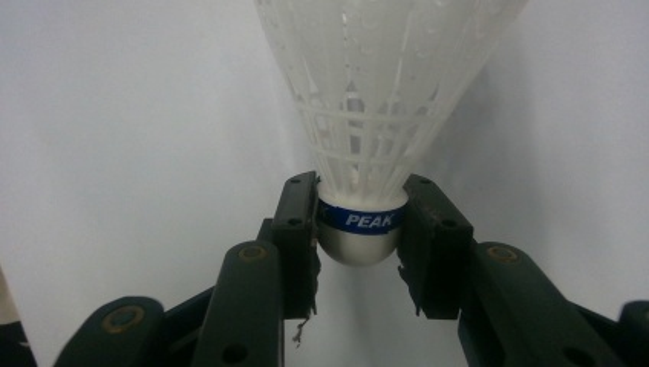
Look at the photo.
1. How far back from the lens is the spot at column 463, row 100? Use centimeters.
Roughly 12.8 centimeters.
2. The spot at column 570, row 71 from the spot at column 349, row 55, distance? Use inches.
Roughly 4.7 inches.
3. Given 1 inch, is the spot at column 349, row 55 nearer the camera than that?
No.
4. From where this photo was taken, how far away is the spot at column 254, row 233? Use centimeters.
Roughly 13.5 centimeters.
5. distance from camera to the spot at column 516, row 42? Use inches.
Roughly 4.9 inches.
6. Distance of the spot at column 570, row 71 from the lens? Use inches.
Roughly 5.0 inches.
